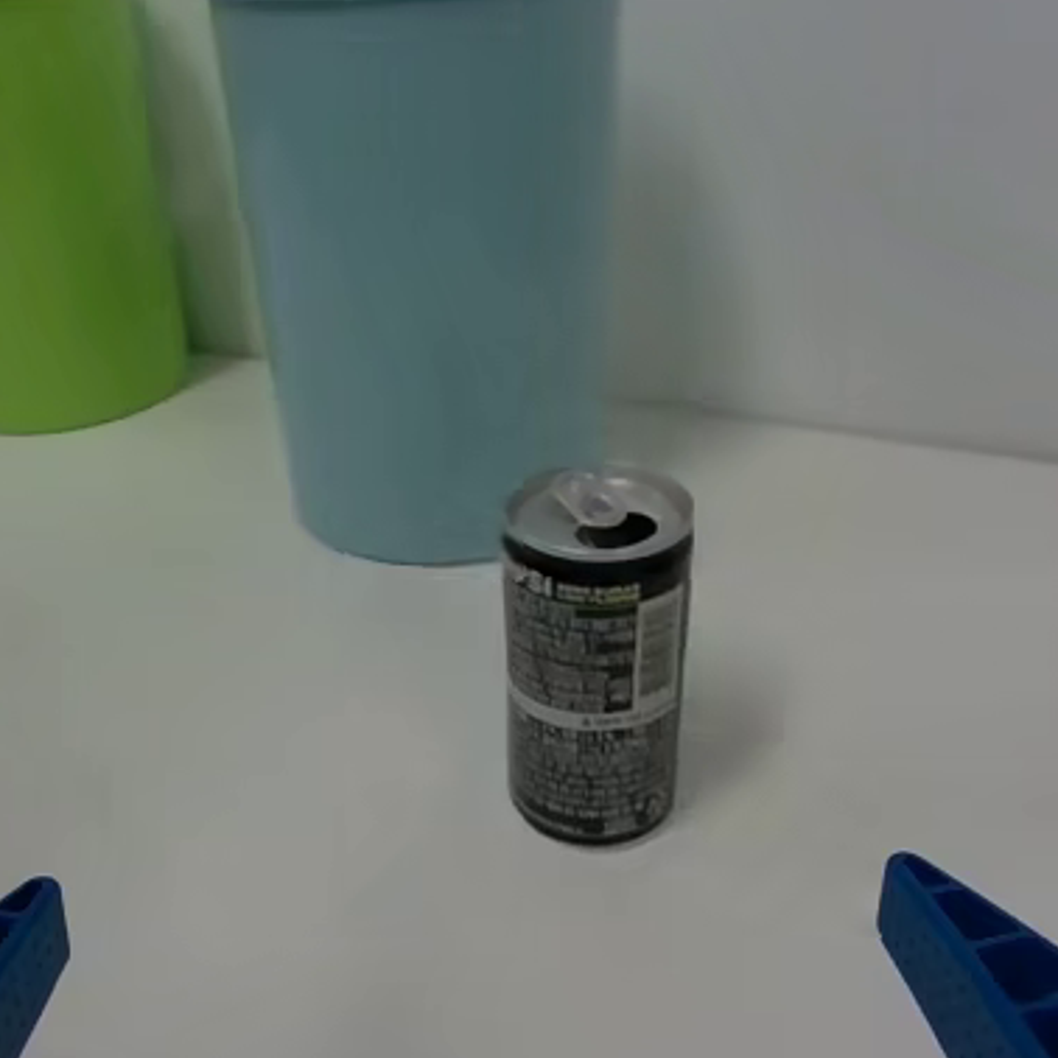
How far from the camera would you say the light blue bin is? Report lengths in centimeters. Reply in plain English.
Estimated at 40.1 cm.
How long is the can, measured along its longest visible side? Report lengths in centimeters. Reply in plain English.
10.9 cm or so.
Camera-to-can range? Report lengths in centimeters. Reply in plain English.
Looks like 28.7 cm.
